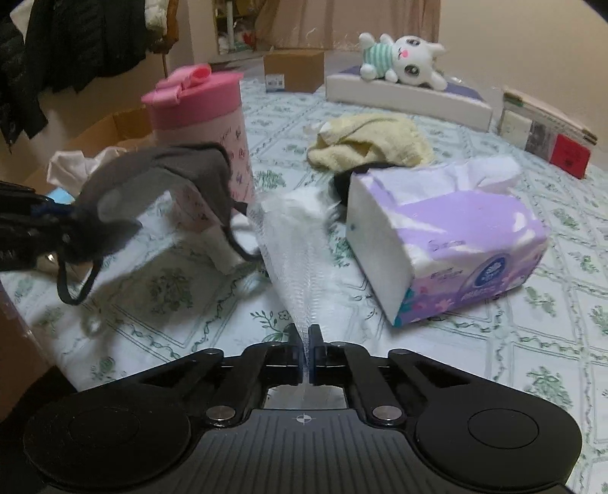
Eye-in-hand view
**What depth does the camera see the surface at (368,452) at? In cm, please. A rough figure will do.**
approximately 4 centimetres

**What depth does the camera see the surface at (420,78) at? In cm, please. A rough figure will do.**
approximately 45 centimetres

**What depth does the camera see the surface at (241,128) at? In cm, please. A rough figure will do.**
approximately 22 centimetres

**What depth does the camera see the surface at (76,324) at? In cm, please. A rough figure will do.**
approximately 18 centimetres

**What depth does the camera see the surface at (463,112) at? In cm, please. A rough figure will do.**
approximately 44 centimetres

